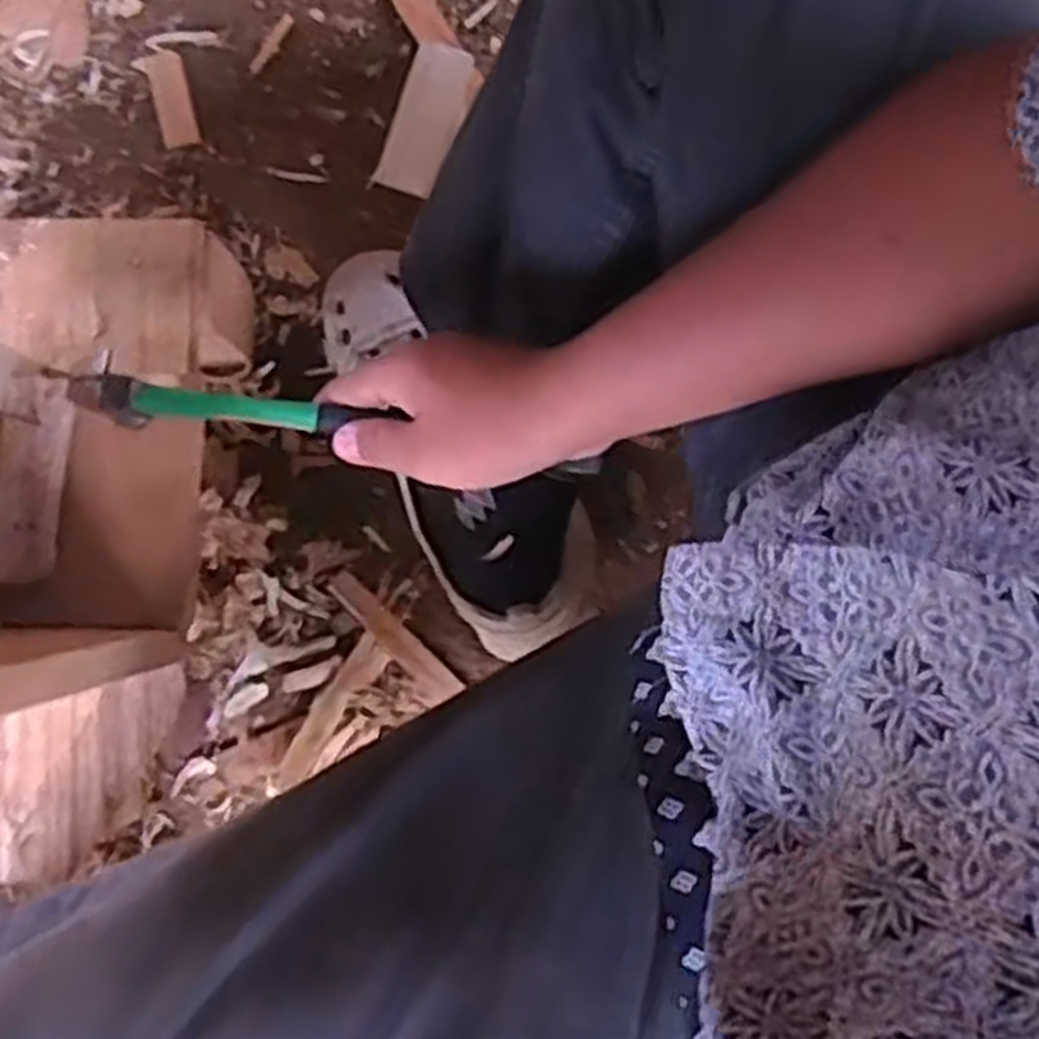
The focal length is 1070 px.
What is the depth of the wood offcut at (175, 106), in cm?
77.6
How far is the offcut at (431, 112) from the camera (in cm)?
73.9
